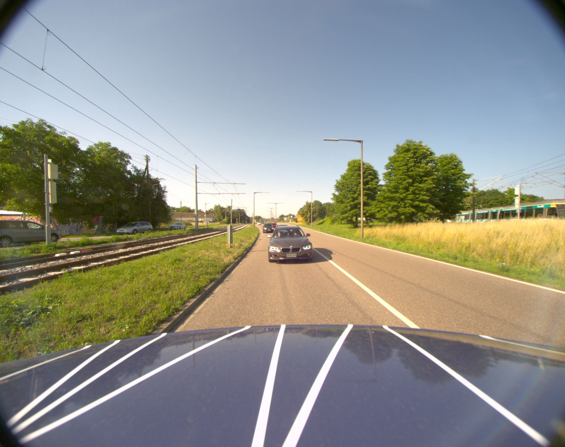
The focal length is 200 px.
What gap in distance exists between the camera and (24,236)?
12.5m

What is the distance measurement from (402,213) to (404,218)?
3.12 feet

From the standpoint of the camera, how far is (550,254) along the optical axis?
6.77m

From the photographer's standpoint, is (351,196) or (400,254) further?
(351,196)

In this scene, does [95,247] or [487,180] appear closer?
[95,247]

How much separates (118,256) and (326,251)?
34.1ft

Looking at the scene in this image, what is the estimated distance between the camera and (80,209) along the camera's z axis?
946 inches

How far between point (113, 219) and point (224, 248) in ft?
84.6

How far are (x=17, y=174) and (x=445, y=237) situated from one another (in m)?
35.8

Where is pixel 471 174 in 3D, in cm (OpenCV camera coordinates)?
(2335, -640, 2468)

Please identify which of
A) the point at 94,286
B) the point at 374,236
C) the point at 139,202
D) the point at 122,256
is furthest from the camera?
the point at 139,202

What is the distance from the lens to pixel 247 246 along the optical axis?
1358 cm

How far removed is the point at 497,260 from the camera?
23.5ft

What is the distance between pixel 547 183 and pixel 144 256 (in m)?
45.3

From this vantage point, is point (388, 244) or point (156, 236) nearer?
point (388, 244)

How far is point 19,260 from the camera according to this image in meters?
8.36

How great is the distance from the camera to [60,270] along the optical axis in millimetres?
6278

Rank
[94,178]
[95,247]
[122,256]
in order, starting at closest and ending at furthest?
1. [122,256]
2. [95,247]
3. [94,178]

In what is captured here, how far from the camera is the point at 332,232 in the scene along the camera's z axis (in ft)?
92.8

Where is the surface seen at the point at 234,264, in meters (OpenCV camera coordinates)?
(-1.91, 1.51, 7.72)

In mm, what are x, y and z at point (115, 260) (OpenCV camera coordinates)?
(-6993, 1421, 8237)

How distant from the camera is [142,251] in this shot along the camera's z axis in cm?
1007

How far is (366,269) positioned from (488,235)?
27.0 ft
